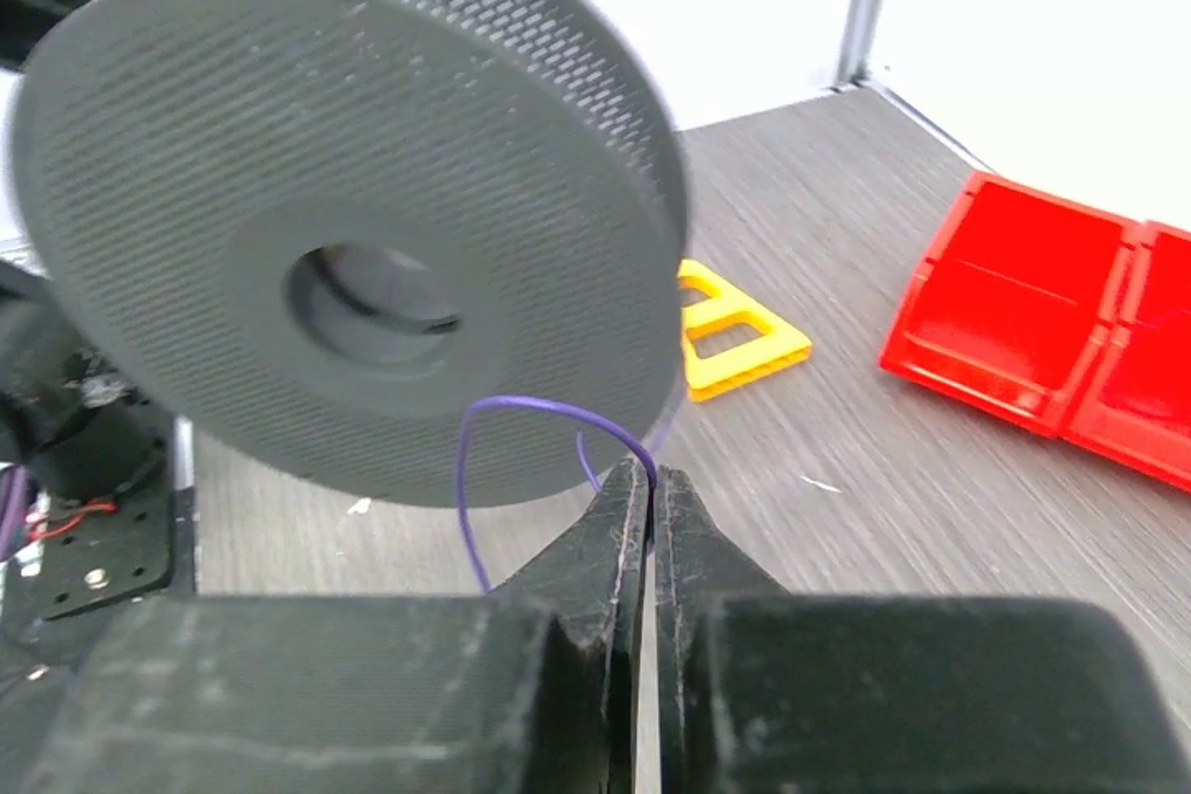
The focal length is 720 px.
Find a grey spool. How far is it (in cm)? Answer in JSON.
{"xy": [263, 141], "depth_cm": 18.0}
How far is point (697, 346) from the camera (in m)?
0.537
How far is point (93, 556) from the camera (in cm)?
42.3
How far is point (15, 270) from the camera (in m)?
0.378
